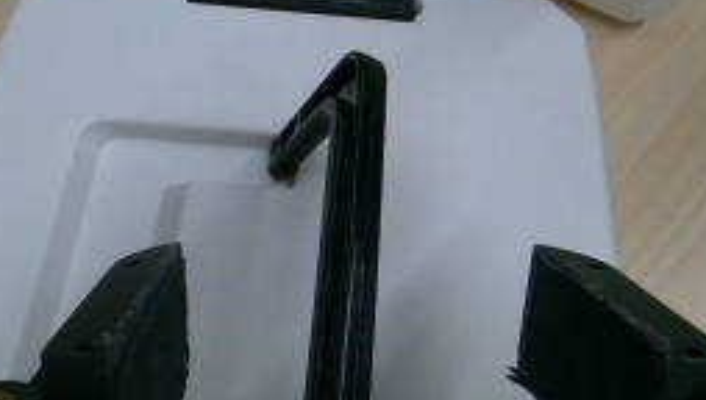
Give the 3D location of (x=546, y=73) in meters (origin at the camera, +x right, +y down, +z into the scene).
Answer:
(0.055, -0.036, 0.183)

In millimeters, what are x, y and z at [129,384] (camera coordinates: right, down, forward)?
(-26, 22, 67)

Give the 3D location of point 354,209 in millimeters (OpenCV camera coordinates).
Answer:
(0, 2, 106)

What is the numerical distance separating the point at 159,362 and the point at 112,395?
0.049 ft

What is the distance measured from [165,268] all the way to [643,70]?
19.4cm

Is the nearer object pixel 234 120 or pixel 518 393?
pixel 518 393

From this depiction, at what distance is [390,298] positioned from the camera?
149mm

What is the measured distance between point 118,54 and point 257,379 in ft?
0.335

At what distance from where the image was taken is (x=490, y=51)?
0.185m

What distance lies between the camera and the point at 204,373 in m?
0.136

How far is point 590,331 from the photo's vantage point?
0.085 m

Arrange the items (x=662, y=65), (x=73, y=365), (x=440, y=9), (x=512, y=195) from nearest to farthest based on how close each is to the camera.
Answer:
(x=73, y=365) → (x=512, y=195) → (x=440, y=9) → (x=662, y=65)

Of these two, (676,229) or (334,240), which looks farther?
(676,229)

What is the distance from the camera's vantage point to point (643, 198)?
198 mm

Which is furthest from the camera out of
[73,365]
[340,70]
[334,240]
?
[340,70]

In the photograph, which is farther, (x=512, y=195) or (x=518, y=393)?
(x=512, y=195)

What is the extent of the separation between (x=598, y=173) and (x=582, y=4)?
91mm

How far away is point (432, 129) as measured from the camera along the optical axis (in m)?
0.171

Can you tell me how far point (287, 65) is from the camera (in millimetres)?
175

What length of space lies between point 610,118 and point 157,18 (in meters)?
0.150

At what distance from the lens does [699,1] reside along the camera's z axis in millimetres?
239

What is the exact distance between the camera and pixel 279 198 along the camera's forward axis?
6.20 inches

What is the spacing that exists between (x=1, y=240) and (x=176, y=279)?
85mm
